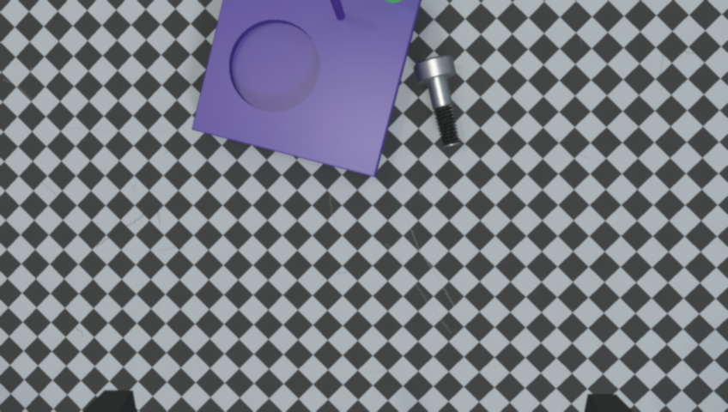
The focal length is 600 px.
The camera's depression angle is 86°.
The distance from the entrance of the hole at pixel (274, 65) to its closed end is 0.6 centimetres.
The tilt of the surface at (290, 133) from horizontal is 0°.
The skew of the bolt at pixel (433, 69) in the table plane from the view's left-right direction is 77°.
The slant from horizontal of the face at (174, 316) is 0°.
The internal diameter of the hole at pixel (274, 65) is 4.3 centimetres.
